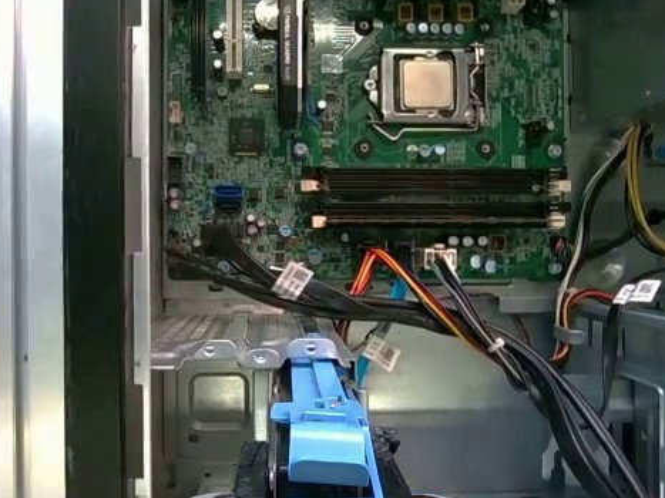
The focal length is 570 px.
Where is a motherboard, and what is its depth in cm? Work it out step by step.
Location: (366, 43)
Endpoints: (167, 88), (564, 88)
Size in the image = 564 - 167 = 397 px
True size ~ 24.4 cm
Depth = focal length * true size / size in the image = 570 * 24.4 / 397 = 35.0 cm
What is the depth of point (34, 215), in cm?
35.3
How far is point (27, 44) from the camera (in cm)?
35.2
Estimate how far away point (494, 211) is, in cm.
33.8
